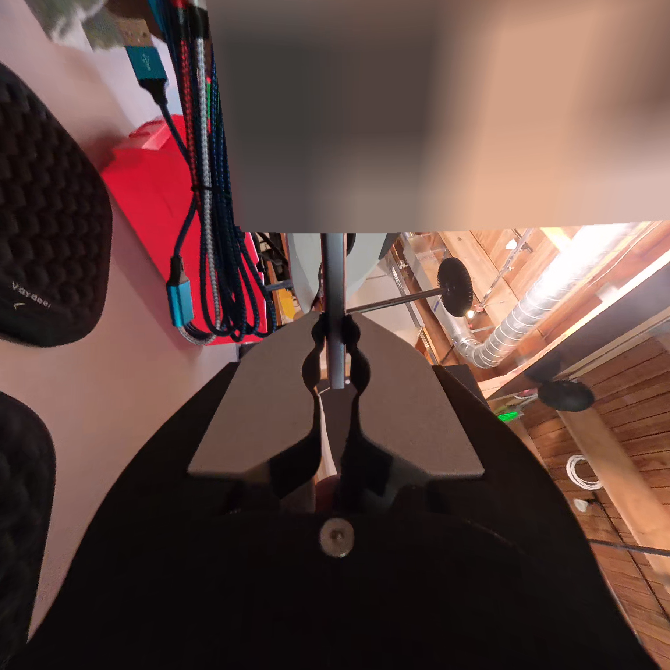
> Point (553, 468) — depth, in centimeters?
369.4 centimeters
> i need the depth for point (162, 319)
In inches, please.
14.4 inches
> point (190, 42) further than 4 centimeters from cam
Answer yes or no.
yes
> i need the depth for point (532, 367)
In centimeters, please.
218.8 centimeters
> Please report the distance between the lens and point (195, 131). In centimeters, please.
12.3 centimeters
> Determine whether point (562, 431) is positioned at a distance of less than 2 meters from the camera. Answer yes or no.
no
